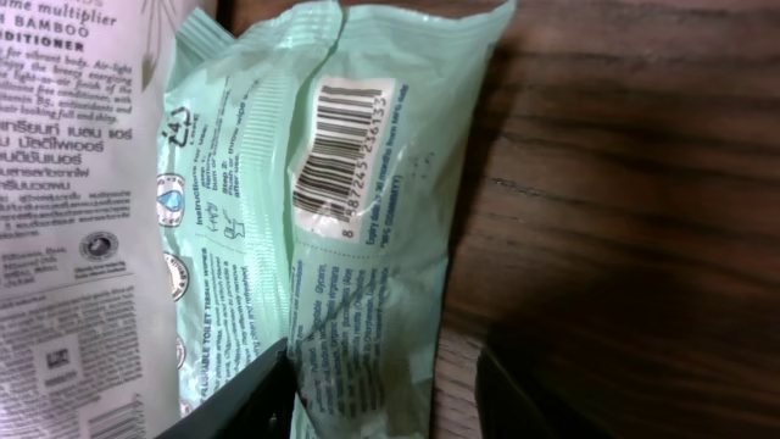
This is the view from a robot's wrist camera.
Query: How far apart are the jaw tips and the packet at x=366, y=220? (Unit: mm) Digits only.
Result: 39
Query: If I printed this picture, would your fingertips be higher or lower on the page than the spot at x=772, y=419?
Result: higher
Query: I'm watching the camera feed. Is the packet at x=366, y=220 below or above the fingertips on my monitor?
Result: above
